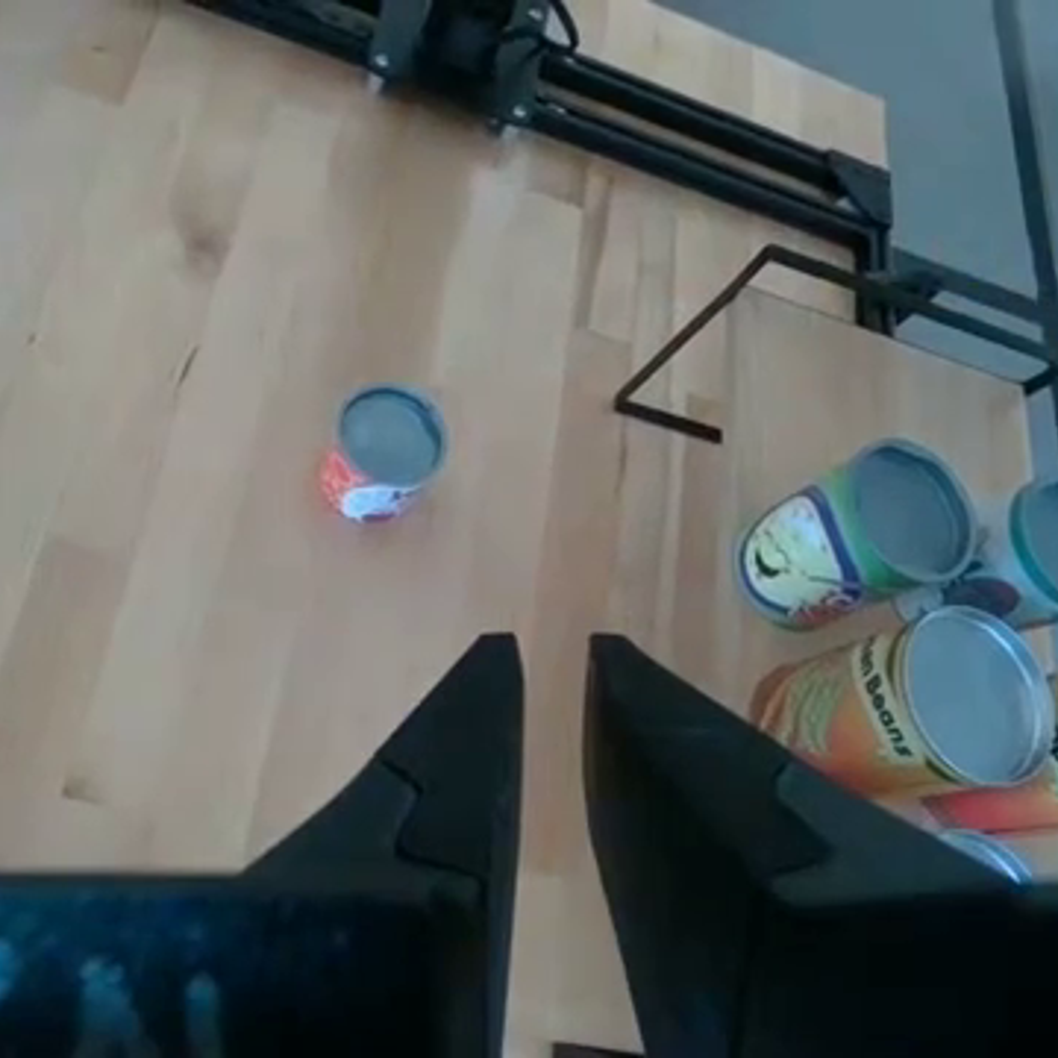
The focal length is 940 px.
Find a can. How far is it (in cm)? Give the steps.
Location: (909, 709)
Opposite edges: (891, 633), (912, 794)
Size in pixels = sqrt((912 - 891)^2 + (794 - 633)^2) = 162 px
Real size ≈ 6.2 cm
Depth = focal length * real size / size in pixels = 940 * 6.2 / 162 = 36.0 cm
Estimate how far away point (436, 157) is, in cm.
69.4
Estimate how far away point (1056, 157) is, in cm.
263.0
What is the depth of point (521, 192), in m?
0.71
